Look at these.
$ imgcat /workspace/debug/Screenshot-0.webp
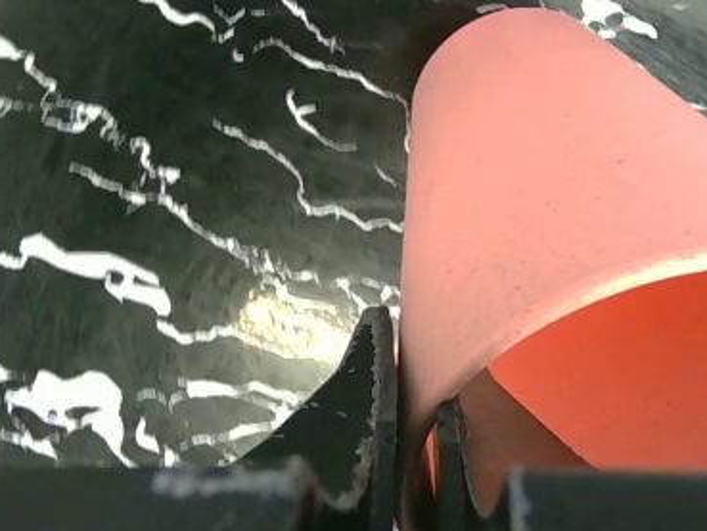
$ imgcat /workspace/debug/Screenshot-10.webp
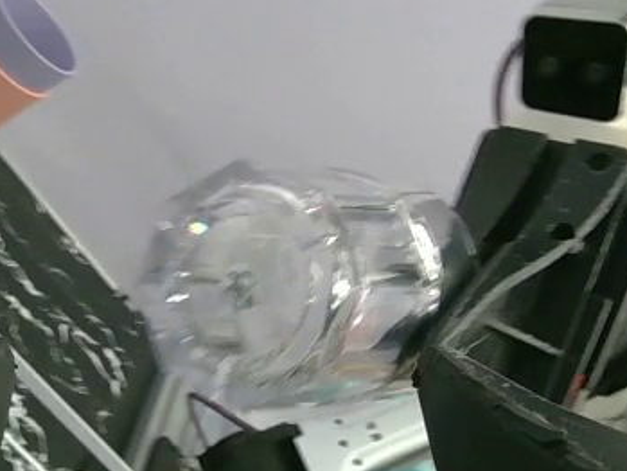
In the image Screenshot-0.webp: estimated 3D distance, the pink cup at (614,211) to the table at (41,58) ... 19.9 cm.
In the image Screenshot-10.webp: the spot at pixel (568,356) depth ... 25.6 cm.
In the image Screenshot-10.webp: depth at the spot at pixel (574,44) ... 28.4 cm.
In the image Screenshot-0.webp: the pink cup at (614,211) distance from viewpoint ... 9.7 cm.
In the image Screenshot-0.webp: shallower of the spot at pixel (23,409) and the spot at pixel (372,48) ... The spot at pixel (372,48).
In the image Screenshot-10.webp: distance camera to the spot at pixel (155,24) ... 72.1 cm.
